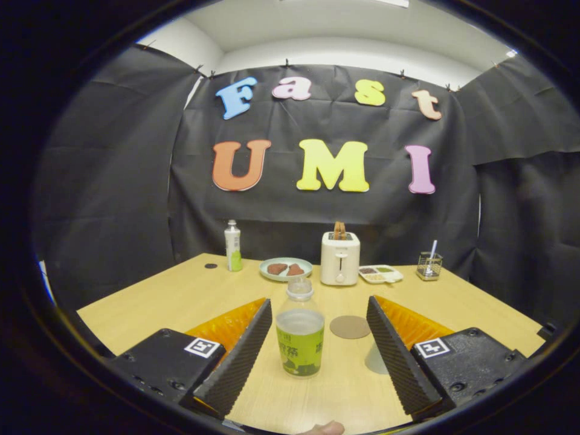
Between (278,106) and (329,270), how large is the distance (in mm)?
964

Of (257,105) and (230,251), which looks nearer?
(230,251)

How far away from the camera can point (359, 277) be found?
644mm

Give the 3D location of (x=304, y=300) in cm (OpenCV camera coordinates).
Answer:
(1.2, 9.8, 18.4)

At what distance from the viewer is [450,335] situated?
51 mm

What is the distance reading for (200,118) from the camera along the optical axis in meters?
0.905

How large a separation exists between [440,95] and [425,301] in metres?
1.409

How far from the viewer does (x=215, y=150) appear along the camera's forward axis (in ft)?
2.991

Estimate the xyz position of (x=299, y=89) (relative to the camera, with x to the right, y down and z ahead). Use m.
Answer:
(0.022, -0.836, 0.876)

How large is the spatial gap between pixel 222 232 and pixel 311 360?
81.2 centimetres

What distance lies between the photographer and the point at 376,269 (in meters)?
0.674

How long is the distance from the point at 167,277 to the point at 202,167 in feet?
2.096

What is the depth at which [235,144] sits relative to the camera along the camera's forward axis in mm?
908

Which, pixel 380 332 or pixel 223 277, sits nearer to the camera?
pixel 380 332

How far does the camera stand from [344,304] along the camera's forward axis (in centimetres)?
44.4

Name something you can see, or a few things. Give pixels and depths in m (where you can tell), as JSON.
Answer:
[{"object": "round brown coaster", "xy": [350, 327], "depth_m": 0.330}, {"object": "wooden table", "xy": [167, 302], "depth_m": 0.373}, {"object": "wire basket", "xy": [429, 266]}, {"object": "clear bottle", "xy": [299, 329]}, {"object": "white toaster", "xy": [339, 258], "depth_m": 0.565}, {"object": "small snack tray", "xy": [380, 274], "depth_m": 0.614}]

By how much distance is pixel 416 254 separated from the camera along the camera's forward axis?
805mm

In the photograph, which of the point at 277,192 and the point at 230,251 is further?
the point at 277,192
